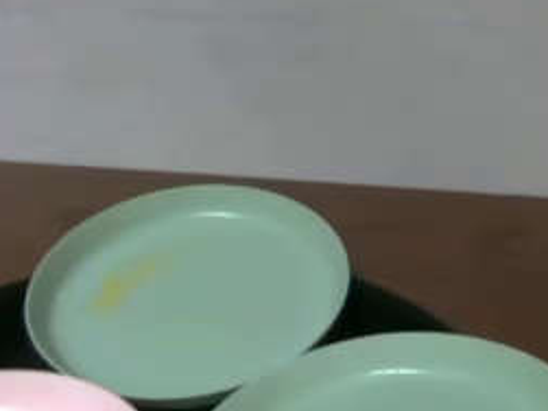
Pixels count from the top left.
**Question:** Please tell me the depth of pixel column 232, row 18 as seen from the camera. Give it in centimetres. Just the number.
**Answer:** 57.8

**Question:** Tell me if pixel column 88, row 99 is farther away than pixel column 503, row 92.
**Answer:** Yes.

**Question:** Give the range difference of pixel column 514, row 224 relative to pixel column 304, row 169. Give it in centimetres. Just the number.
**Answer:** -8.5

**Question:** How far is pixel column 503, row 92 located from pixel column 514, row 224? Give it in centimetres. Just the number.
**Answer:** 10.1

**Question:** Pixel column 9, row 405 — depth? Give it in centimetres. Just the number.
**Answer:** 35.0

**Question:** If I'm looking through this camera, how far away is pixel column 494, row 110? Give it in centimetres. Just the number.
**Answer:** 54.5

